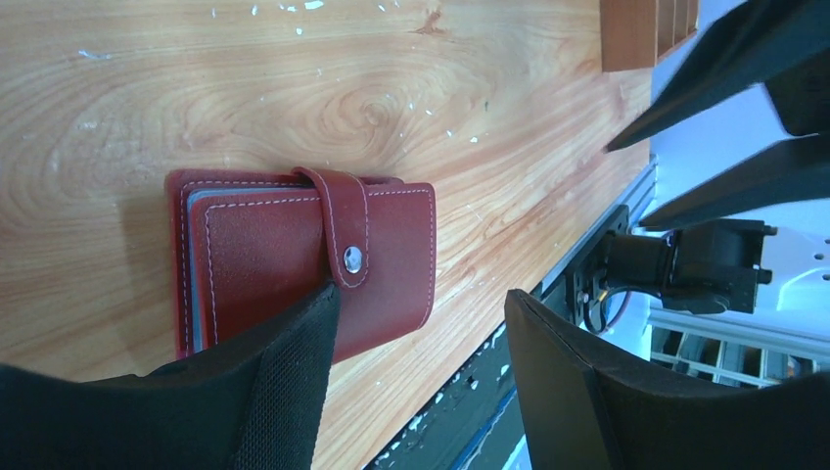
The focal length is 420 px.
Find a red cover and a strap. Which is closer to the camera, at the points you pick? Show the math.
Red cover: at (272, 237), depth ≈ 12.9 cm
Strap: at (341, 188), depth ≈ 15.0 cm
Compare the depths: 12.9 < 15.0
Closer to the camera: red cover
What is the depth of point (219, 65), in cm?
13.6
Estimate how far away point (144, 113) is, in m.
0.12
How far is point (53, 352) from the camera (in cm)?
11.1
